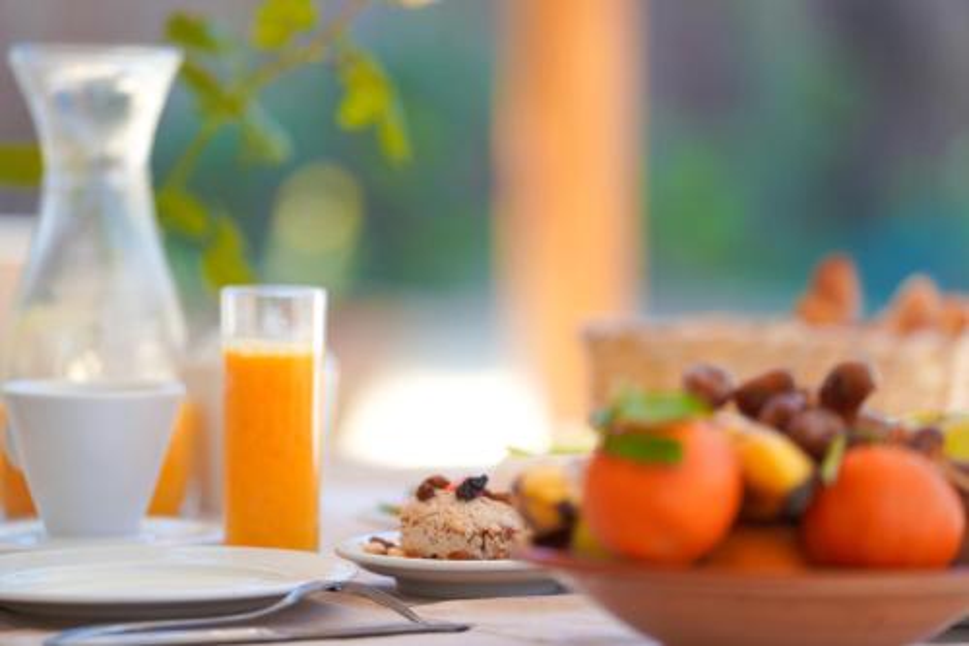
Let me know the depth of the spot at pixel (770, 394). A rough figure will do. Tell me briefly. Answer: Around 134 cm.
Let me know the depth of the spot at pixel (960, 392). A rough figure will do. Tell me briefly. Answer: Around 252 cm.
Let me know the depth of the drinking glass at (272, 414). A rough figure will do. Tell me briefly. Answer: Around 171 cm.
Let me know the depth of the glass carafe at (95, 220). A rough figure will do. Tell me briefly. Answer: Around 190 cm.
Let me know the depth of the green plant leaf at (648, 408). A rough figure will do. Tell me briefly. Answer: Around 124 cm.
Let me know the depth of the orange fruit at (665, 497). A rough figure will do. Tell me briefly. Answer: Around 124 cm.
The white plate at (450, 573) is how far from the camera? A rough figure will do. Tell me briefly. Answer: About 152 cm.
